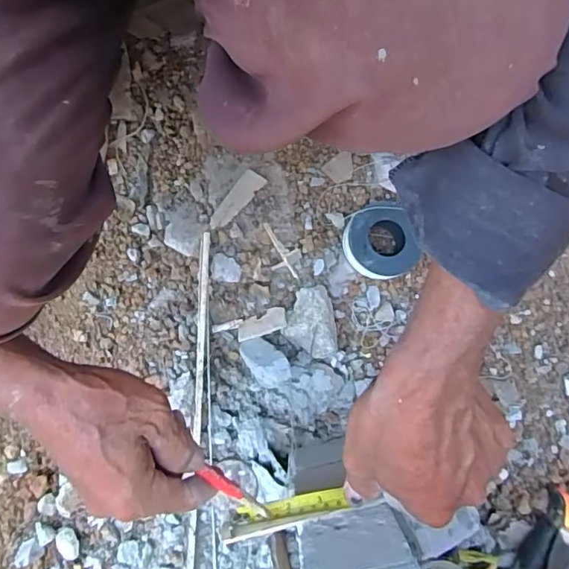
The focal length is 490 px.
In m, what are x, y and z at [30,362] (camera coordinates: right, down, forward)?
(-0.161, 0.048, 0.303)

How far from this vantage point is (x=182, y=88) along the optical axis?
59.4 cm

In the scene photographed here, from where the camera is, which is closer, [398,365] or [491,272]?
[491,272]

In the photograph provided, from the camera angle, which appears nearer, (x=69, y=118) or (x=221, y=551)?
(x=69, y=118)

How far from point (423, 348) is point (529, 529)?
1.326 ft

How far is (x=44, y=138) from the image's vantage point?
21.7 cm

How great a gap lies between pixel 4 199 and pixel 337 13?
0.152 metres

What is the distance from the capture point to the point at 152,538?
565 mm

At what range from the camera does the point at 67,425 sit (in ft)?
1.003

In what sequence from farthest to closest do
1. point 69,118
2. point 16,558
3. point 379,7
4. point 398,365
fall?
point 16,558 > point 398,365 > point 69,118 > point 379,7

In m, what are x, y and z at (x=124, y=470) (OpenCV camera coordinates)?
(-0.101, 0.114, 0.313)

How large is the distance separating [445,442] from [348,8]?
259 millimetres

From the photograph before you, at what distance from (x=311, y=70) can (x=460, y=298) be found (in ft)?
0.513

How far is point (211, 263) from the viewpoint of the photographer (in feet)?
1.926

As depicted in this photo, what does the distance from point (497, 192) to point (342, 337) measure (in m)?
0.378

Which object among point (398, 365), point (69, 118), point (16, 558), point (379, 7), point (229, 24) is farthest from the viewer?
point (16, 558)

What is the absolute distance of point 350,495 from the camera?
1.322 feet

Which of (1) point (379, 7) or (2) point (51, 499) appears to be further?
(2) point (51, 499)

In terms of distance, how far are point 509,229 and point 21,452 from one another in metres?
0.554

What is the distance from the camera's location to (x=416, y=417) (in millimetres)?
308

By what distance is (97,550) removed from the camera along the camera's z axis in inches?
22.03

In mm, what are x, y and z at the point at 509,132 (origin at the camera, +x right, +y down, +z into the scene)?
(101, -70, 222)

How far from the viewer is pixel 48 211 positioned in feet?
0.711
